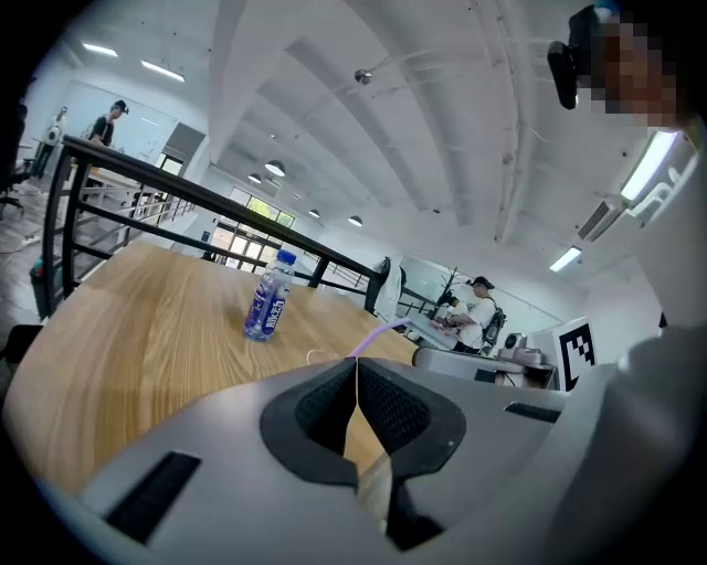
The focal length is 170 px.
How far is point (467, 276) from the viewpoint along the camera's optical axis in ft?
14.442

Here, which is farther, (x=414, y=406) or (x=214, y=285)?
(x=214, y=285)

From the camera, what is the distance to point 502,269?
3.860 metres

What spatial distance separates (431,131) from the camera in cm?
215.2

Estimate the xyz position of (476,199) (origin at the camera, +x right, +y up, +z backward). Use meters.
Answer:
(2.958, 1.962, -3.286)

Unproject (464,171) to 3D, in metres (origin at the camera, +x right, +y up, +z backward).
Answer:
(2.305, 2.279, -2.764)

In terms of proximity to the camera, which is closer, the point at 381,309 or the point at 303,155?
the point at 381,309

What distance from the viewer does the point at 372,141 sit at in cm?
310.4

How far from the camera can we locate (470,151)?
2.206m

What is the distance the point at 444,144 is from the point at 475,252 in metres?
3.275

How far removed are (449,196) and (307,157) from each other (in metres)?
4.465

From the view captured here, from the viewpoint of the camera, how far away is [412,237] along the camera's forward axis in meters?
5.525

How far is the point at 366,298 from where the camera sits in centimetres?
120.3

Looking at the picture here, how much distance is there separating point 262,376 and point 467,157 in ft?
13.110

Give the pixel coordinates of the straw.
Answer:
(373, 337)

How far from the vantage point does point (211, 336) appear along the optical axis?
0.271m

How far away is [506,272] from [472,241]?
137.5cm

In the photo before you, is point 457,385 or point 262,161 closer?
point 457,385
